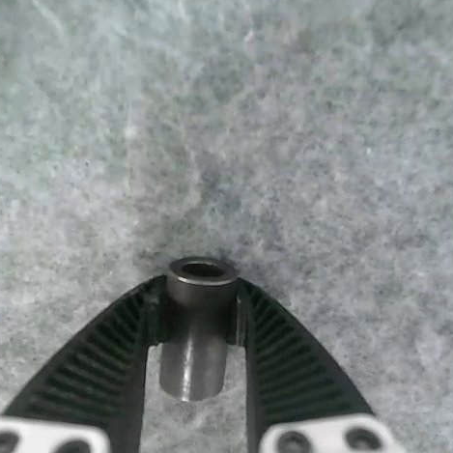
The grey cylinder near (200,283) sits 10.6 centimetres from the camera.
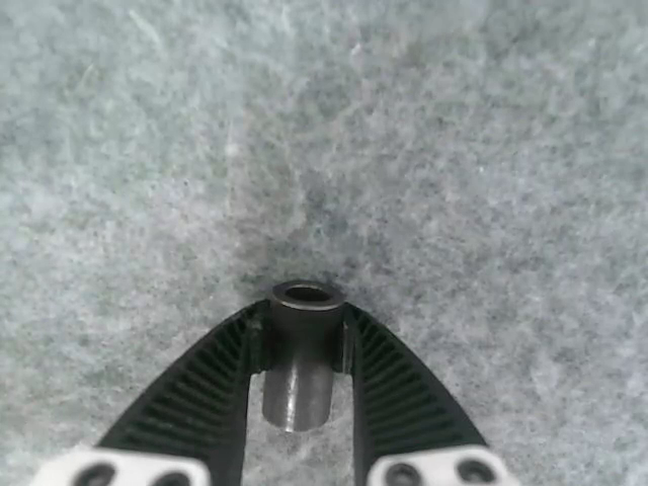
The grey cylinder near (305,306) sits 10.6 centimetres from the camera.
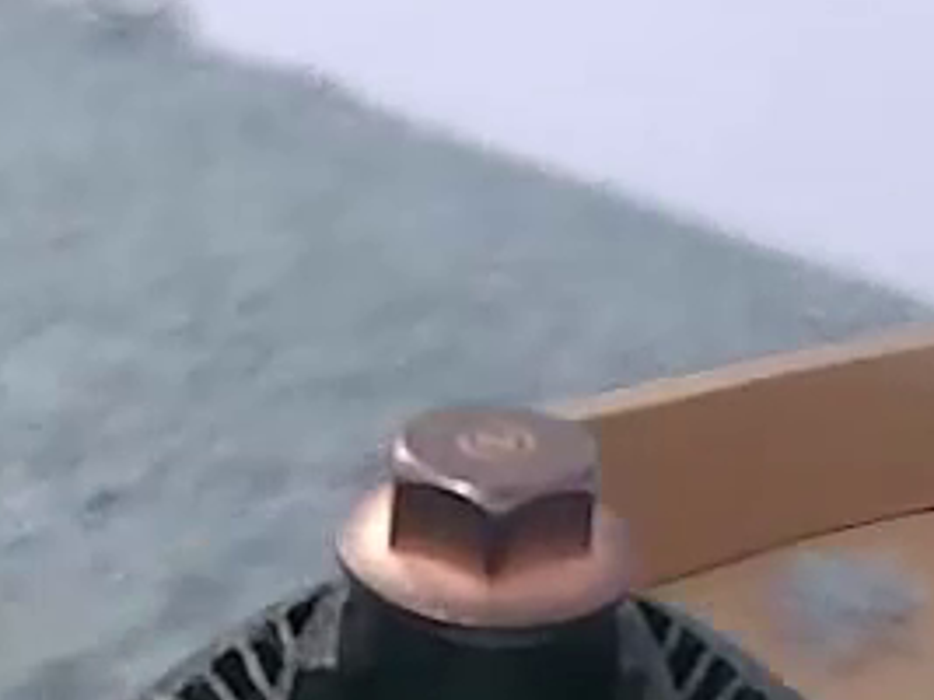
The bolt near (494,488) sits 10.6 centimetres from the camera.
